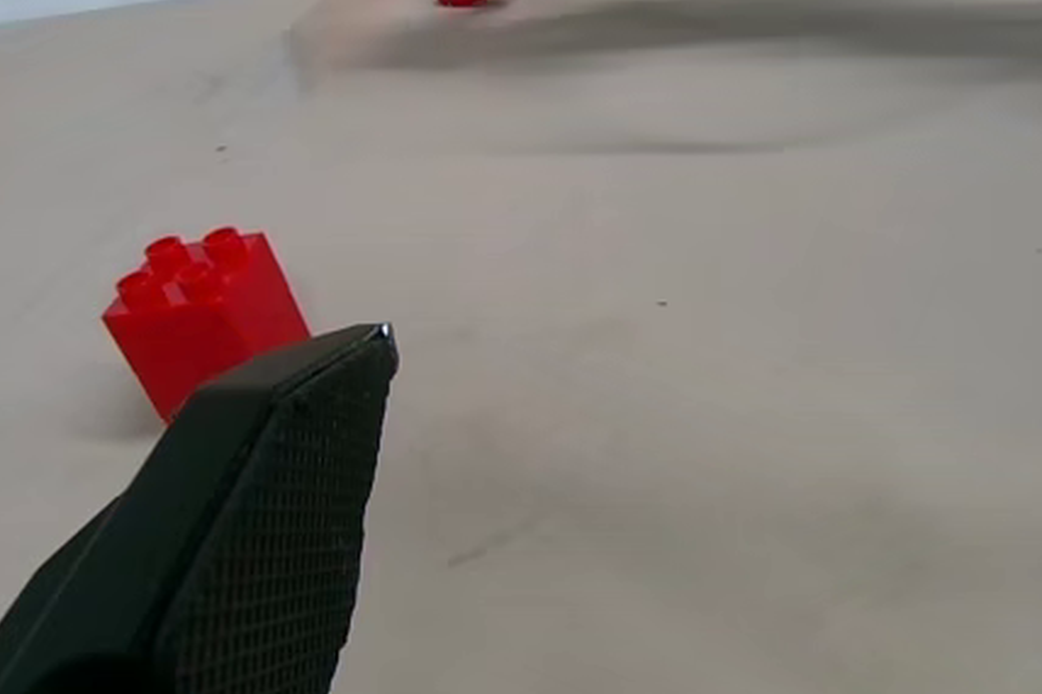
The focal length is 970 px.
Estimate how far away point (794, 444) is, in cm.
20.8
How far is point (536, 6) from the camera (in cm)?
49.4
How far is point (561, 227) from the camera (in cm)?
30.2
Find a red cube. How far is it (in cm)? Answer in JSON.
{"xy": [208, 303], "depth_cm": 22.1}
